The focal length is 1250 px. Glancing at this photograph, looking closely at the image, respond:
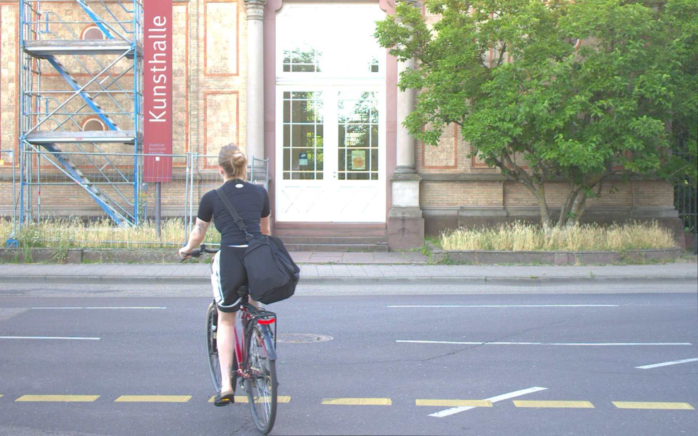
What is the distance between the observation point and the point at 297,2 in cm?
2990

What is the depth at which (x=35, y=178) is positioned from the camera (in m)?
29.5

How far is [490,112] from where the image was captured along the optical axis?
2544cm

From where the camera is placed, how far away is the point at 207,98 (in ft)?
97.2

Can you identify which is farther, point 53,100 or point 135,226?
point 53,100

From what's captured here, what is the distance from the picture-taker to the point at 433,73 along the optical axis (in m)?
26.4

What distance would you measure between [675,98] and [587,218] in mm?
3427

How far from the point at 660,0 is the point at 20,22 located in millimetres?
14793

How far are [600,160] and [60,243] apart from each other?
11031 millimetres

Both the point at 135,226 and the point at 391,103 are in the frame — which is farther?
the point at 391,103

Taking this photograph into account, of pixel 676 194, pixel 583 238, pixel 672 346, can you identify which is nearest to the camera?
pixel 672 346

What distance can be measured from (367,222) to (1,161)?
8827 millimetres

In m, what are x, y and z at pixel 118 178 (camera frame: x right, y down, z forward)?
(-5.42, -0.82, 29.60)

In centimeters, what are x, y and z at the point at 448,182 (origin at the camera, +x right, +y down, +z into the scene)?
(241, -73, 2958)

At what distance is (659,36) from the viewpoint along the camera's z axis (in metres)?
24.5

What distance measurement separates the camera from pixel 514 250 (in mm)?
25411

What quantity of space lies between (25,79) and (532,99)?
12584 mm

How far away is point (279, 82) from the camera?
97.1 feet

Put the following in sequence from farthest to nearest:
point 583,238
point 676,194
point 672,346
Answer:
point 676,194, point 583,238, point 672,346

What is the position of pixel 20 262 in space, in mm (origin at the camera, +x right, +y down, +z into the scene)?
(-6587, 976, 25167)

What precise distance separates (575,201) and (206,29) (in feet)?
31.6

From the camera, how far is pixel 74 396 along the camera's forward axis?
915 centimetres

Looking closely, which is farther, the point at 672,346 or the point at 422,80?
the point at 422,80
